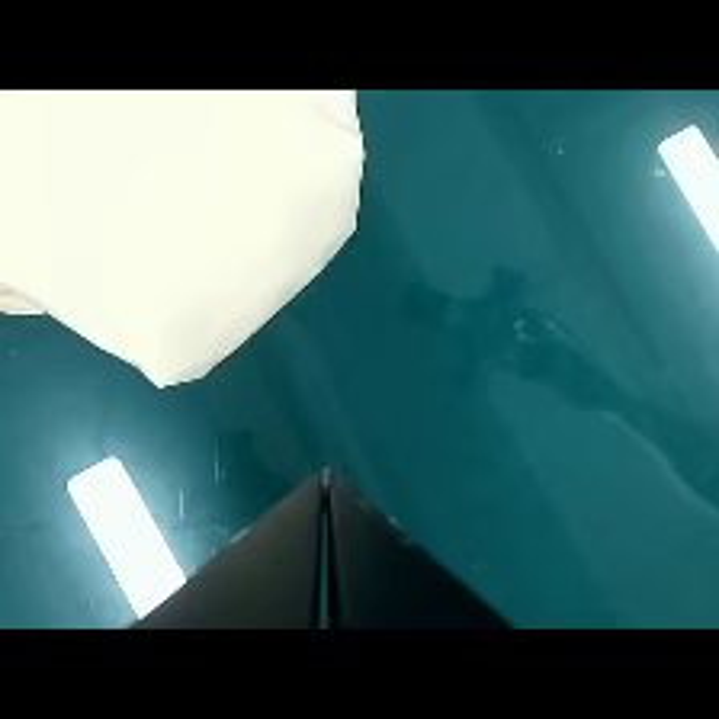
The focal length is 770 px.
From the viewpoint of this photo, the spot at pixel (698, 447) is 46.7 cm away.
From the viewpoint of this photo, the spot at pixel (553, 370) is 46.7 cm away.
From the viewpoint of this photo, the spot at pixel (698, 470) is 46.5 cm away.
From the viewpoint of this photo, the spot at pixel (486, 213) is 47.9 cm away.
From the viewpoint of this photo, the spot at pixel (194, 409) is 44.3 cm away.
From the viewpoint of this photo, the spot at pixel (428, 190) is 47.8 cm away.
